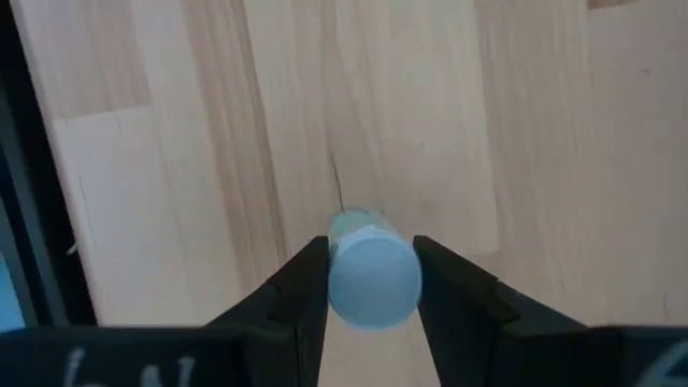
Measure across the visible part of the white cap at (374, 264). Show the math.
Actual span ≈ 2.8 cm
Edges: (374, 227), (374, 329)
Span in the image = 329 - 227 = 102 px
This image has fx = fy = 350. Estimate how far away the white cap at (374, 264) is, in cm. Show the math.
Distance = focal length · actual span / span in the image = 350 · 2.8 / 102 = 9.6 cm
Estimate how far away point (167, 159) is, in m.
0.15
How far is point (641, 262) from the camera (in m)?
0.16
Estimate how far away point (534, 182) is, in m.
0.15
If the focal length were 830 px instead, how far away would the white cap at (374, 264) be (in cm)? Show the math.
Distance = focal length · actual span / span in the image = 830 · 2.8 / 102 = 22.8 cm
